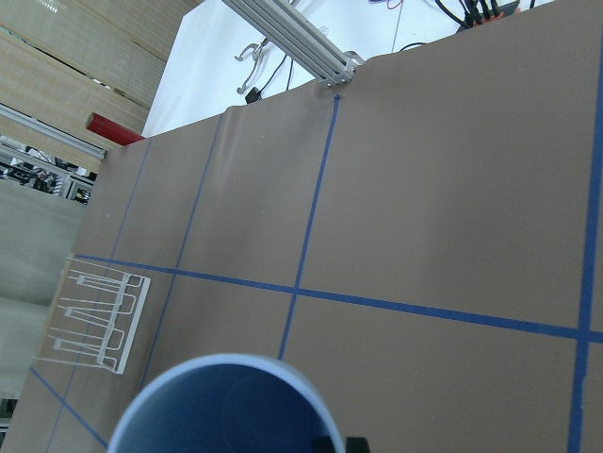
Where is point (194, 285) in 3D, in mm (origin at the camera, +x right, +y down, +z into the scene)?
(-223, 126, 905)

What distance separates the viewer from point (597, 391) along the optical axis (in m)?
0.381

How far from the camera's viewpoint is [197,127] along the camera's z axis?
1.140m

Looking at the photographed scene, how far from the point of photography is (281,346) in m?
0.670

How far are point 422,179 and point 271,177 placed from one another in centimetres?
33.1

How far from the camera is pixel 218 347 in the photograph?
781 mm

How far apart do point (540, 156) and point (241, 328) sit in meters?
0.523

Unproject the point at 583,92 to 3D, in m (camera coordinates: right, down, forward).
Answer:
(0.307, -0.145, 0.472)

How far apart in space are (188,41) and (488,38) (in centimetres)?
137.4

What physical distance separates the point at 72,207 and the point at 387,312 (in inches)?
76.30

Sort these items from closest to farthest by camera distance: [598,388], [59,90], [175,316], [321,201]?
[598,388]
[321,201]
[175,316]
[59,90]

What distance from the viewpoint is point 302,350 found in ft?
2.085

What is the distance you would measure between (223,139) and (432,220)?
614mm

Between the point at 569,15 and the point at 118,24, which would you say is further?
the point at 118,24

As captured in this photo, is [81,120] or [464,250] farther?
[81,120]

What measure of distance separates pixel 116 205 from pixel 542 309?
4.174 ft

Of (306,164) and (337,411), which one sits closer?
(337,411)

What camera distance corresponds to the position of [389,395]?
0.518 metres

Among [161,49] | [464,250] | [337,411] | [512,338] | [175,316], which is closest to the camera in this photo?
[512,338]

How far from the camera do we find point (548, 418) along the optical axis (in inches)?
15.73

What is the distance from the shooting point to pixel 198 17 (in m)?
1.695

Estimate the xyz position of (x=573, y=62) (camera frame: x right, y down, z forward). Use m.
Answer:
(0.308, -0.184, 0.491)

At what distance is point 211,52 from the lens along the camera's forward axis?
149.3 centimetres
